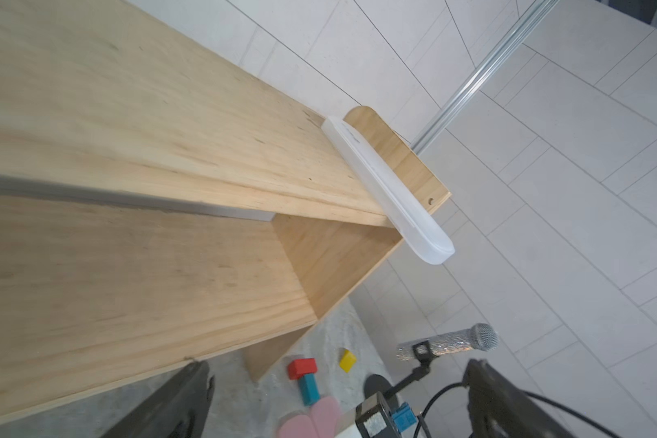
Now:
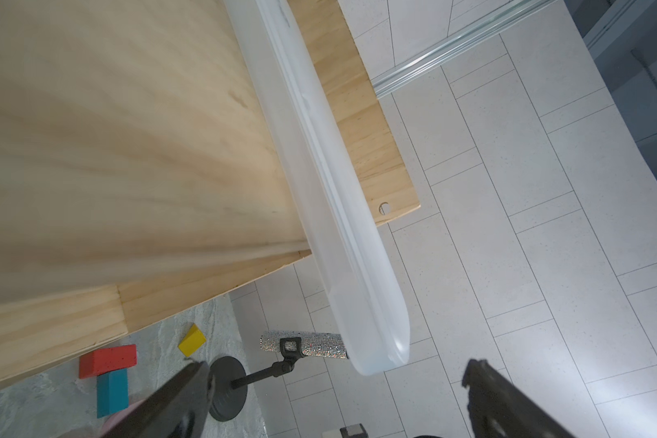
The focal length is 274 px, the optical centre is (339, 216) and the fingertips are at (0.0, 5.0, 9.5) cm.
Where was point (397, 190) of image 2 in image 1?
[434, 189]
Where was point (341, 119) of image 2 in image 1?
[395, 167]
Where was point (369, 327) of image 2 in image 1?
[421, 243]
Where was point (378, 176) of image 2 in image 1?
[422, 186]
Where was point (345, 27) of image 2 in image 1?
[384, 124]
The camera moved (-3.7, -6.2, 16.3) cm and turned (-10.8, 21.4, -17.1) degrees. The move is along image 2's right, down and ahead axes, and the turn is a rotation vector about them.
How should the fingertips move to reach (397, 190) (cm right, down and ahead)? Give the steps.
Same point in image 1: (434, 189)
Lens distortion: small
Without the rotation = (434, 189) rotated by (10.8, -21.4, 17.1) degrees = (342, 152)
Shift in x = 342 - 397 = -55 px
Pixels from centre = 342 - 339 = 3 px
Depth = (focal length × move right - pixels from centre × move ahead) / shift = (274 × (-3.7) - 3 × 16.3) / (-55) = (-1013.8 - 48.9) / (-55) = -1062.7 / (-55) = 19.3 cm
Right of the camera = (x - centre x) × depth / focal length = (397 - 339) × 19.3 / 274 = 4.1 cm
Down from the camera = (y - centre y) × depth / focal length = (190 - 216) × 19.3 / 274 = -1.8 cm
From the fingertips = (right, down, depth) - fingertips = (4.1, -1.8, 19.3) - (0.0, 5.0, 9.5) = (4.1, -6.8, 9.8) cm
Is that point where the fingertips would close? no
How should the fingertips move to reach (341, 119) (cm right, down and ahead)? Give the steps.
Same point in image 1: (395, 167)
Lens distortion: small, but non-square pixels can throw off triangulation
Estimated depth ≈ 19.9 cm
Right of the camera ≈ 0.2 cm
Down from the camera ≈ -6.6 cm
From the fingertips = (right, down, depth) - fingertips = (0.2, -6.6, 19.9) - (0.0, 5.0, 9.5) = (0.2, -11.6, 10.4) cm
Is that point where the fingertips would close? no
